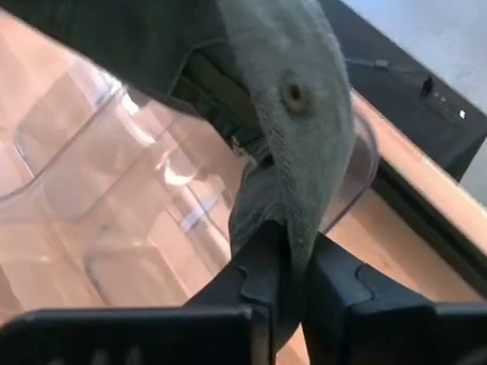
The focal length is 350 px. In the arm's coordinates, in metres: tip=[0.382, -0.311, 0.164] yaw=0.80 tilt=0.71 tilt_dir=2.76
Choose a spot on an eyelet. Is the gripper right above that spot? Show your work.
Eyelet: pixel (292, 92)
Going straight down, the gripper lands at: (339, 257)
Gap right in the image ≈ 0.009 m (as if seen from straight overhead; perspective puts the point's pixel left of the landing spot)
Gap up in the image ≈ 0.031 m
Image right, in the arm's axes = (cos(yaw), sin(yaw)) = (cos(0.80), sin(0.80)) = (0.697, 0.717)
Image up, in the arm's axes = (-sin(yaw), cos(yaw)) = (-0.717, 0.697)
Move = gap right * image right + gap up * image up = 0.009 * (0.697, 0.717) + 0.031 * (-0.717, 0.697) = (-0.016, 0.028) m
New position = tip + move = (0.382, -0.311) + (-0.016, 0.028) = (0.366, -0.283) m
Length of the move = sqrt((-0.016)^2 + 0.028^2) = 0.032 m
Lined up (within 0.02 m)? 0.032 >= 0.02, so no
